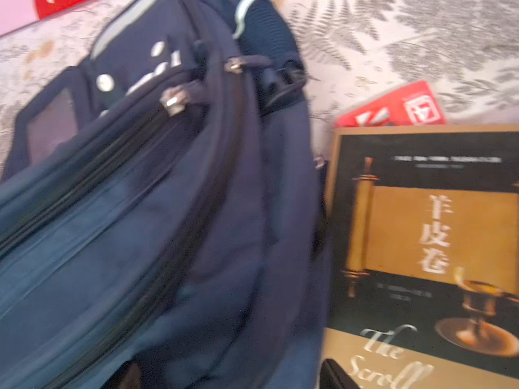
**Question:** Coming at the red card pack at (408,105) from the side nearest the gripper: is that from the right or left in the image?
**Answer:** Left.

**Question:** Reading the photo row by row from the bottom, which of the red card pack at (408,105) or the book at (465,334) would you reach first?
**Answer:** The book.

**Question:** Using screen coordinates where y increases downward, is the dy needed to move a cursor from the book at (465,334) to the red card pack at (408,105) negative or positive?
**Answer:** Negative.

